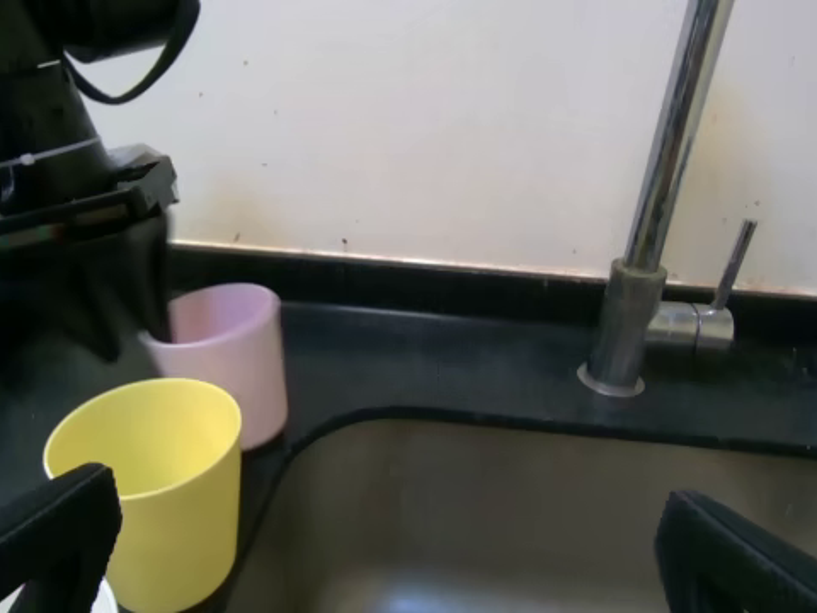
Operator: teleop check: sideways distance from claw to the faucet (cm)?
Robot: Right: 17.2 cm
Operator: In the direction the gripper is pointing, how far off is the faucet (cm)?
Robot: ~28.8 cm
